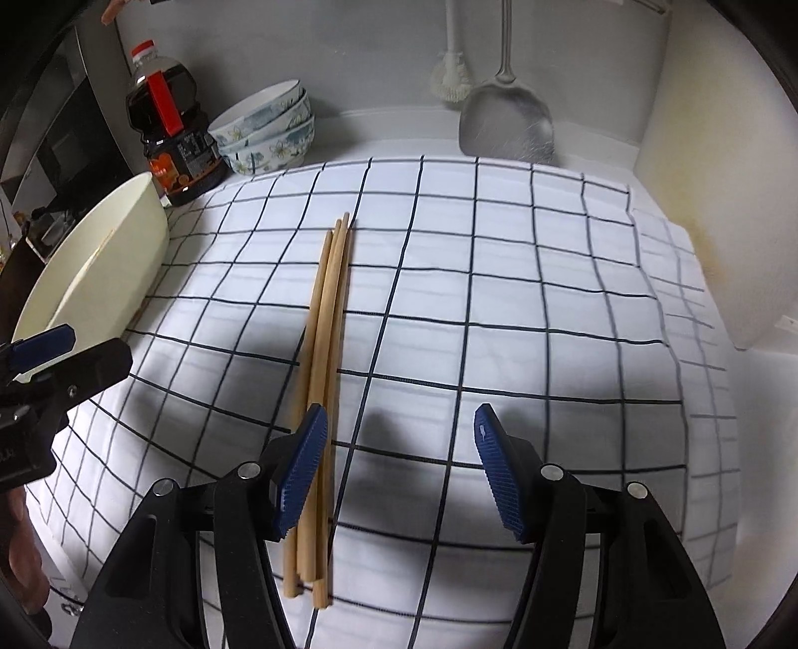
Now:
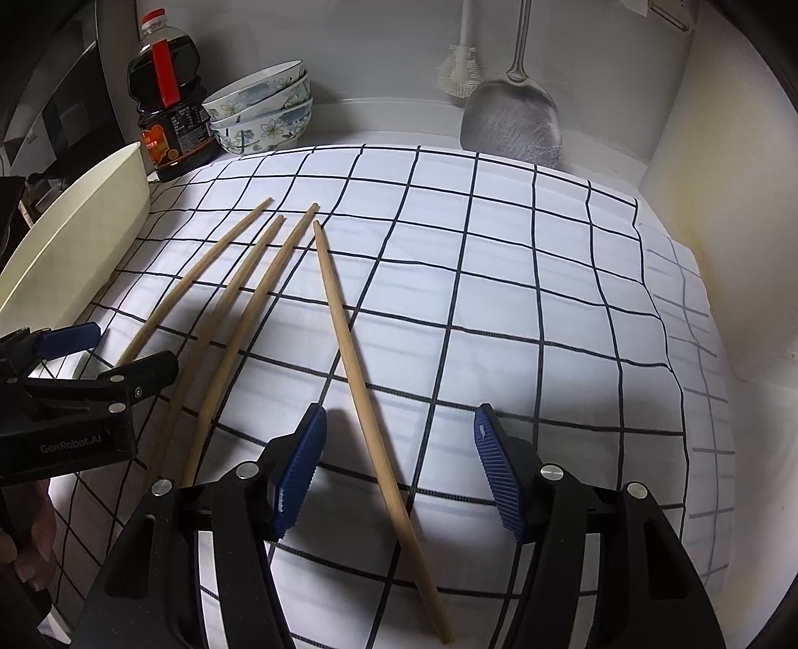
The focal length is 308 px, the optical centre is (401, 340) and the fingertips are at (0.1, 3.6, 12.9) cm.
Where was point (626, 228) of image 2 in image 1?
[620, 216]
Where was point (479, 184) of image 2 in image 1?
[481, 188]
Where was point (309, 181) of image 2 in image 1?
[325, 198]
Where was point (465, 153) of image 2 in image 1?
[465, 159]
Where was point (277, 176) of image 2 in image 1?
[292, 195]
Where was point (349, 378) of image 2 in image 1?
[385, 375]
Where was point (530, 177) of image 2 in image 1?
[527, 177]
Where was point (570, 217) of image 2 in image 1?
[568, 211]
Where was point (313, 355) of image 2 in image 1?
[352, 358]
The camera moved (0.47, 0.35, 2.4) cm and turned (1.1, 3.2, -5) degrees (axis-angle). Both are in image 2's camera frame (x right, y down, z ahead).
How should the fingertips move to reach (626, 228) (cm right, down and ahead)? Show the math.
Same point in image 1: (620, 216)
Lens distortion: too large to triangulate
Depth by eye ≈ 18.4 cm
Right of the camera ≈ 17.9 cm
Down from the camera ≈ -8.9 cm
Offset = (right, down, depth) - fingertips = (17.9, -8.9, 18.4) - (0.1, 3.6, 12.9) = (17.8, -12.5, 5.5) cm
Is that point where the fingertips would close? no
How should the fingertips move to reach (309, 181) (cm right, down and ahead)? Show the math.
Same point in image 1: (325, 198)
Lens distortion: too large to triangulate
Depth by eye ≈ 21.4 cm
Right of the camera ≈ -7.3 cm
Down from the camera ≈ -12.6 cm
Offset = (right, down, depth) - fingertips = (-7.3, -12.6, 21.4) - (0.1, 3.6, 12.9) = (-7.4, -16.2, 8.5) cm
Is that point where the fingertips would close? no
